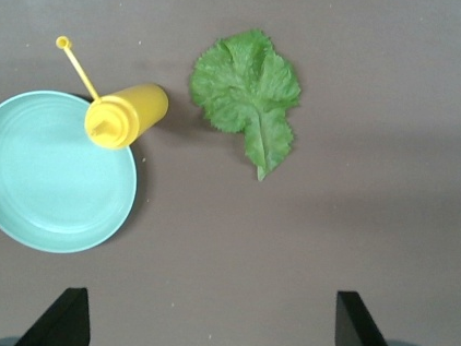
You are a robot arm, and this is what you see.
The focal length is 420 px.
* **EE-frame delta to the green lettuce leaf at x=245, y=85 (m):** 0.015 to the right; 0.092 up; 0.331 forward
